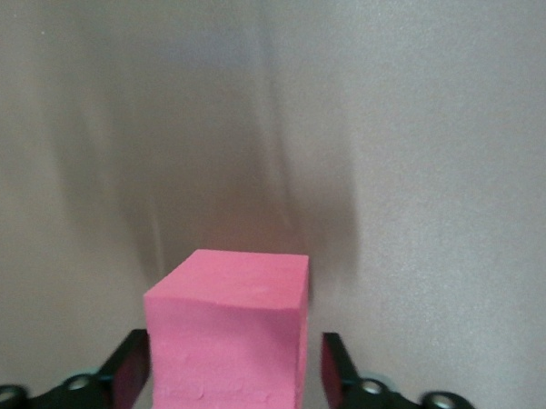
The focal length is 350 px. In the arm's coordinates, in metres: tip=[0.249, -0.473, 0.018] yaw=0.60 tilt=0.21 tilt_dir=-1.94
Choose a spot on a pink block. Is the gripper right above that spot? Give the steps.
Pink block: pixel (228, 314)
Spot straight below the gripper: (236, 355)
Error right in the image: about 0.007 m (measured in the arm's xy plane; from this camera angle, the point appears left of the landing spot)
Error up in the image: about 0.040 m
Image right, in the arm's axes = (cos(yaw), sin(yaw)) = (cos(0.60), sin(0.60)) = (0.825, 0.565)
Image up, in the arm's axes = (-sin(yaw), cos(yaw)) = (-0.565, 0.825)
Move = error right * image right + error up * image up = 0.007 * (0.825, 0.565) + 0.040 * (-0.565, 0.825) = (-0.017, 0.037) m
Goal = tip + move = (0.249, -0.473) + (-0.017, 0.037) = (0.232, -0.436) m
Length of the move = sqrt((-0.017)^2 + 0.037^2) = 0.041 m
Lined up (within 0.02 m)? 0.041 >= 0.02, so no
